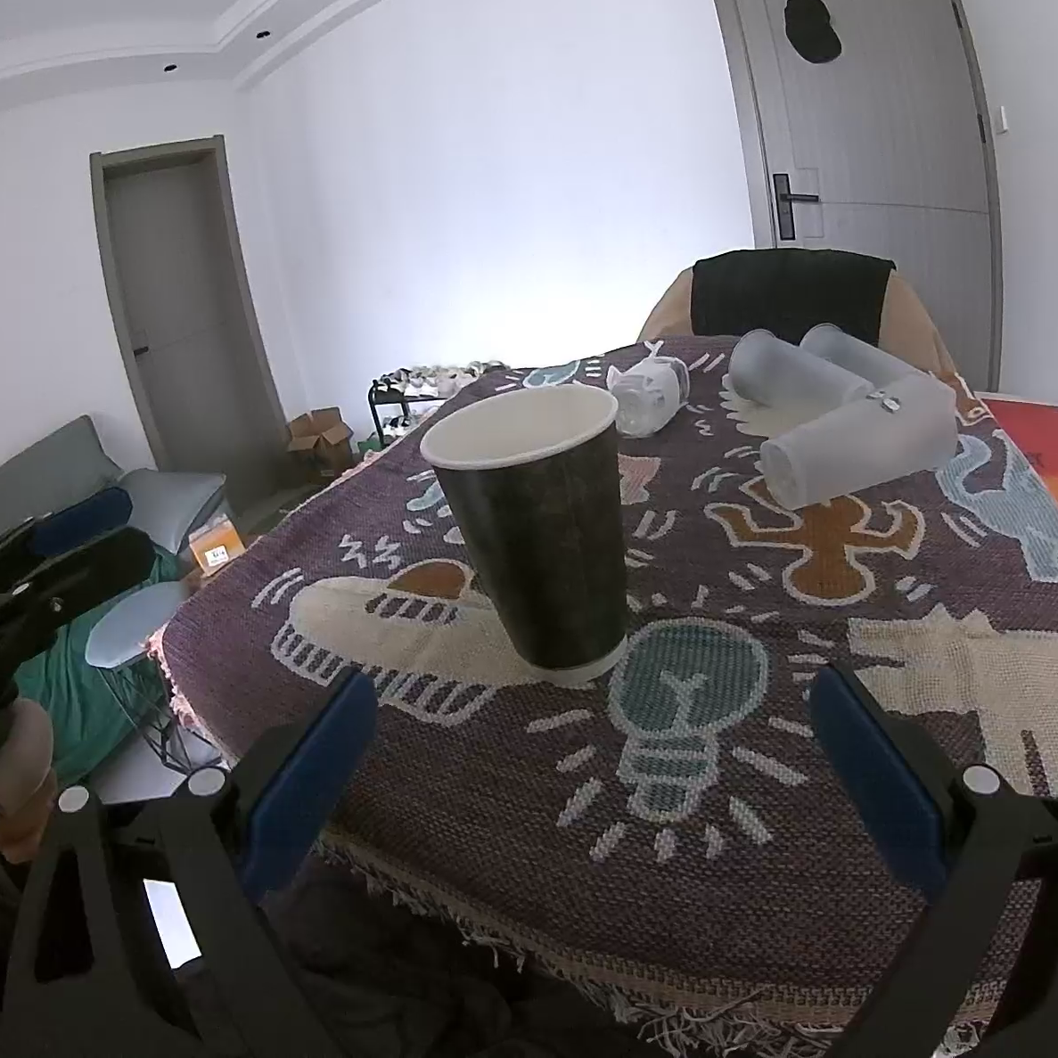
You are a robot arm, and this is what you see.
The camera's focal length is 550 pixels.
* **the dark paper cup physical width:** 7.0 cm
* **real length of the dark paper cup:** 13.8 cm
* **the dark paper cup located at 524,464 to the cloth located at 529,810 dist:** 14.6 cm
* **the dark paper cup depth:** 19.9 cm
